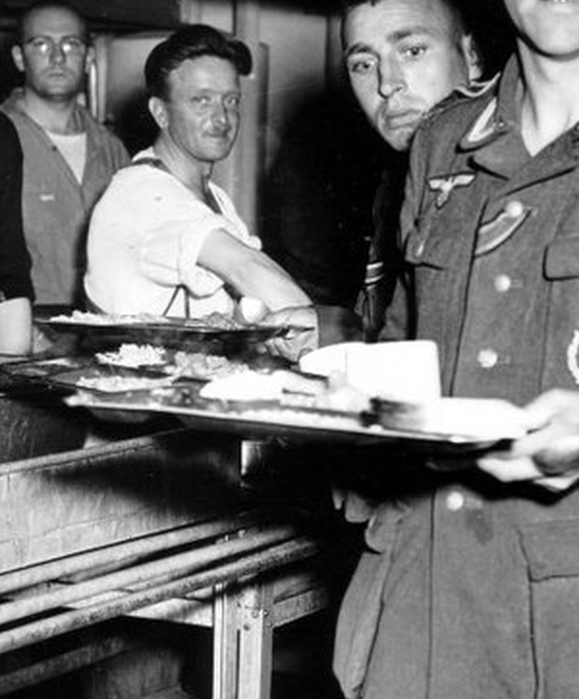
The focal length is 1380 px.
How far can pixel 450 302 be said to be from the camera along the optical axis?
204 centimetres

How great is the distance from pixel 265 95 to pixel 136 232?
13.9 feet

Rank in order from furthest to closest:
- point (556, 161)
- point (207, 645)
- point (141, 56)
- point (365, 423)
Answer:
point (141, 56) > point (207, 645) > point (556, 161) > point (365, 423)

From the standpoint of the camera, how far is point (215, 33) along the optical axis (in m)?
4.10

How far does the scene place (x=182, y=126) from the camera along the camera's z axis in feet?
13.1

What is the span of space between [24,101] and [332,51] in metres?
2.95

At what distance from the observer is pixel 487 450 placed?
1642 mm

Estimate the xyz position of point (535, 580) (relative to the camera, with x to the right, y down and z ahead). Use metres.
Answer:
(0.33, 0.31, 1.84)

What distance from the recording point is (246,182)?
25.2ft

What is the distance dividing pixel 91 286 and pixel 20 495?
1.68 meters

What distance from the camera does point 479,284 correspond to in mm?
1970

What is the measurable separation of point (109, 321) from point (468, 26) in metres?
1.15

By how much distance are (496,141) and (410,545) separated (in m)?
0.60

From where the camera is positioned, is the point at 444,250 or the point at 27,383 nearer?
the point at 444,250

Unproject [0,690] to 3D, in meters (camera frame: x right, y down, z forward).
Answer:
(-0.70, 0.83, 3.31)

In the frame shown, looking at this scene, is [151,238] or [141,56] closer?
[151,238]

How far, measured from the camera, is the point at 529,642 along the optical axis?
6.09ft

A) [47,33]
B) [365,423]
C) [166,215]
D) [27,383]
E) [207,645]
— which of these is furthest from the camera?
[47,33]

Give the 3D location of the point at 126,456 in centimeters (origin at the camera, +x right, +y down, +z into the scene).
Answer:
(-30, 20, 256)

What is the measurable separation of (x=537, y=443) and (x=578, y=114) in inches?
24.3

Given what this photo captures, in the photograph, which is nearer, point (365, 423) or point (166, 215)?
point (365, 423)

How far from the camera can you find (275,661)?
4.62 m

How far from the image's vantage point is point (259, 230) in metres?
7.62
